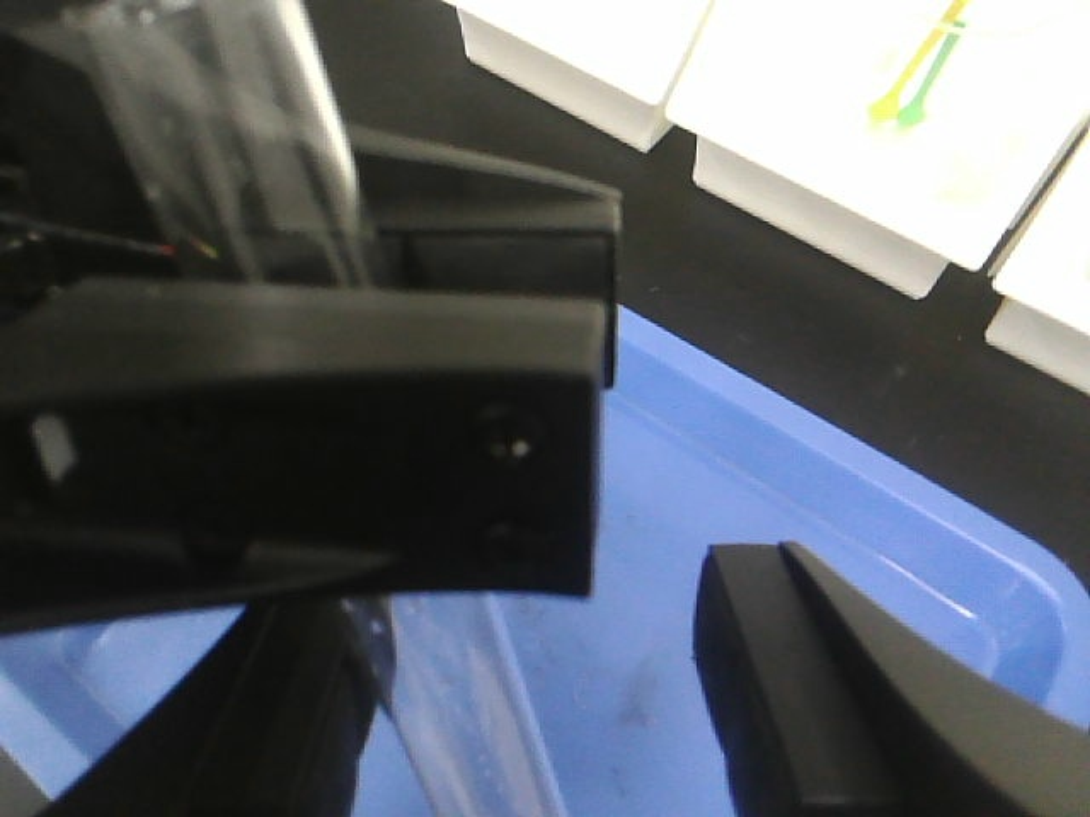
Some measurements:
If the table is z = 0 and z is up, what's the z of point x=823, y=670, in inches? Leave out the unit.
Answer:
9.8
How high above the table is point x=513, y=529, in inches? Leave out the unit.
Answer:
10.5
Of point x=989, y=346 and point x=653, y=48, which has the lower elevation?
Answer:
point x=989, y=346
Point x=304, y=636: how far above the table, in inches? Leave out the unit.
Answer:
9.6
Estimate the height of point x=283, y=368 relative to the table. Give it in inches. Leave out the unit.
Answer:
11.1
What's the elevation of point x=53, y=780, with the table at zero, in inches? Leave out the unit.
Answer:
1.9
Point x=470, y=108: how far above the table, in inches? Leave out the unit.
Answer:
0.0
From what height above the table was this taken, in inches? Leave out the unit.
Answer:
13.3
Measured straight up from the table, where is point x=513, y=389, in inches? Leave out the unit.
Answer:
11.0
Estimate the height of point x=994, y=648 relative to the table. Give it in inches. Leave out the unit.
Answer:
0.8
